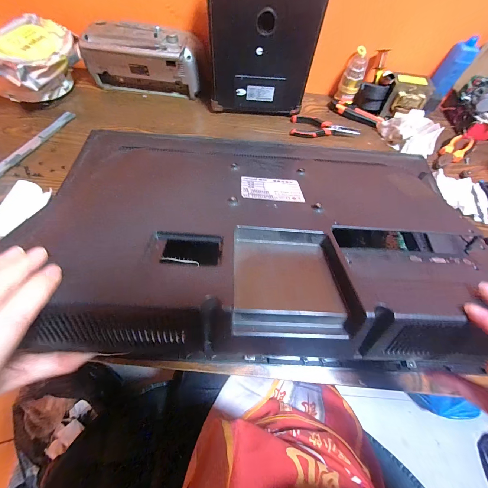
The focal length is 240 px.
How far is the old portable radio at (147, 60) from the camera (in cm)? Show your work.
Edges: (79, 49), (198, 64)
Physical size across the view ≈ 27.4 cm
Size in the image = √((198 - 79)² + (64 - 49)²) = 120 px
Distance = focal length × physical size / size in the image = 240 × 27.4 / 120 = 54.8 cm
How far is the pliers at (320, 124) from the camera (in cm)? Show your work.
Edges: (291, 122), (360, 132)
Physical size across the view ≈ 16.1 cm
Size in the image = √((360 - 291)² + (132 - 122)²) = 70 px
Distance = focal length × physical size / size in the image = 240 × 16.1 / 70 = 55.2 cm
